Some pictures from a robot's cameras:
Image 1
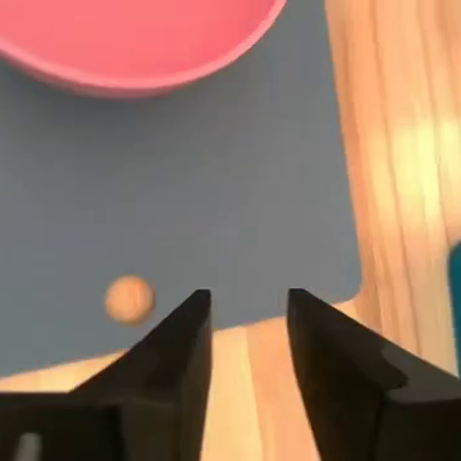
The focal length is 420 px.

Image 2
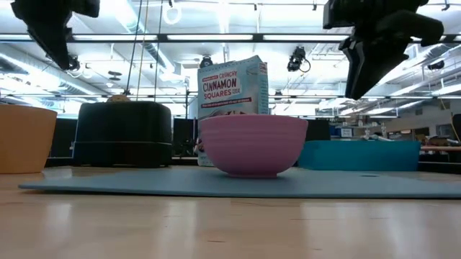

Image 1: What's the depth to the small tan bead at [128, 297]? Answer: 21.7 centimeters
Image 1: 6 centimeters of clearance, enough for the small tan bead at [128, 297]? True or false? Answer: true
